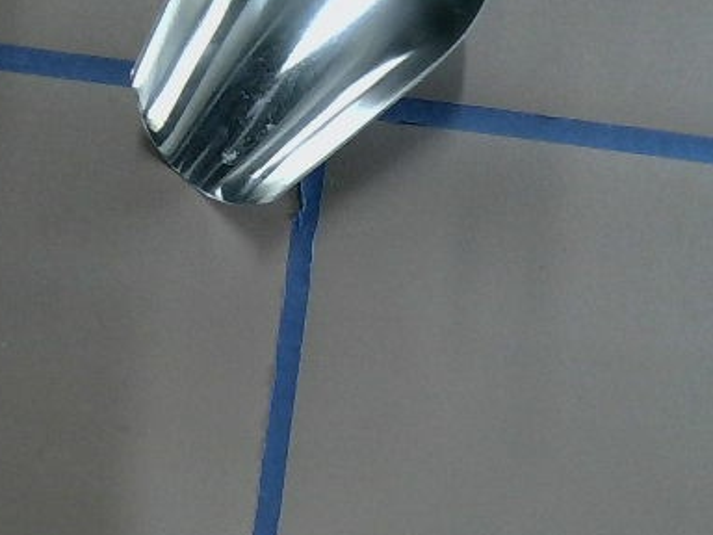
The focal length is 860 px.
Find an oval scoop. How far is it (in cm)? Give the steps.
Pixel: (288, 39)
Edges: (134, 70), (429, 70)
Apparent size = 429 − 134 = 295 px
Real size ≈ 10.8 cm
Distance from the camera = focal length × real size / apparent size = 860 × 10.8 / 295 = 31.5 cm
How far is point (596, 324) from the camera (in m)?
0.342
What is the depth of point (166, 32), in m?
0.314
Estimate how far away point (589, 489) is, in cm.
34.8
